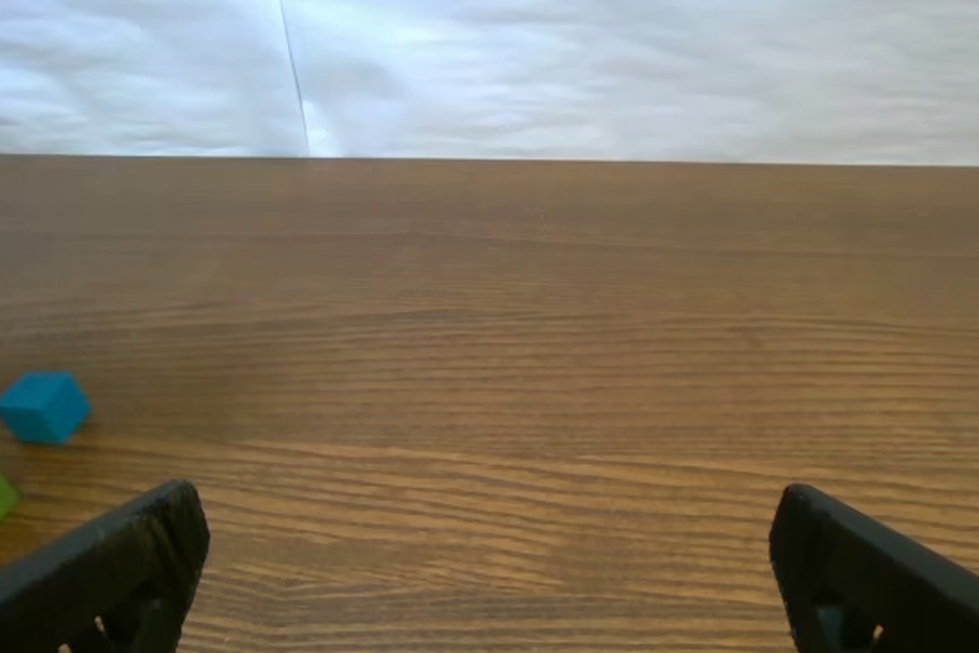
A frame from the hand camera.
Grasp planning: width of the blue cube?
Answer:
0.04 m.
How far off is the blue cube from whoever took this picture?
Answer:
0.30 m.
